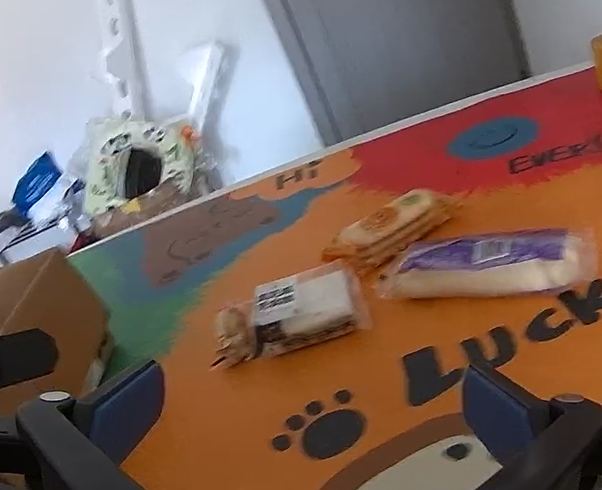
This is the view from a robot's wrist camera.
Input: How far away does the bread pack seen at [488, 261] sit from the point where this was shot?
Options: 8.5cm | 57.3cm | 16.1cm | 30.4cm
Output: 30.4cm
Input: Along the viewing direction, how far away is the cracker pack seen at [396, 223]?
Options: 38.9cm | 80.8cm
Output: 38.9cm
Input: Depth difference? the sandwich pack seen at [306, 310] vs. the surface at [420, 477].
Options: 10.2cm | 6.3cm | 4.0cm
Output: 10.2cm
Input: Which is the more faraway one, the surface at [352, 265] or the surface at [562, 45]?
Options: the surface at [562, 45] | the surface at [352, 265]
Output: the surface at [562, 45]
